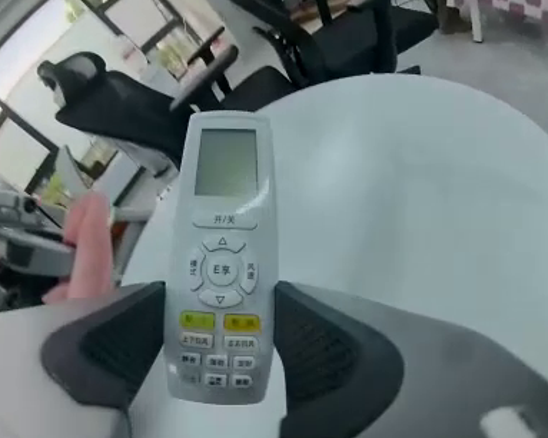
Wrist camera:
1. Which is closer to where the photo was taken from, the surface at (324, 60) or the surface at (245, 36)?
The surface at (324, 60).
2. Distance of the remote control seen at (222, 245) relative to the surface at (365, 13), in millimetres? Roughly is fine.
1104mm.
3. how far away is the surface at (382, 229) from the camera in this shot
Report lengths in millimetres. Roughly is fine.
159mm.
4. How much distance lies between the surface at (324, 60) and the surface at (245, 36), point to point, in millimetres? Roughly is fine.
2542mm.
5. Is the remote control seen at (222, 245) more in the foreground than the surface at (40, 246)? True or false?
True.
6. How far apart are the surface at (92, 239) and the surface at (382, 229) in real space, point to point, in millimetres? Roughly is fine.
222mm.
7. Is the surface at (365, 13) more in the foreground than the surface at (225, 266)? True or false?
False.
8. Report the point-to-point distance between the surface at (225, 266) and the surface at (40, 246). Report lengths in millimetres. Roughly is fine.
169mm.
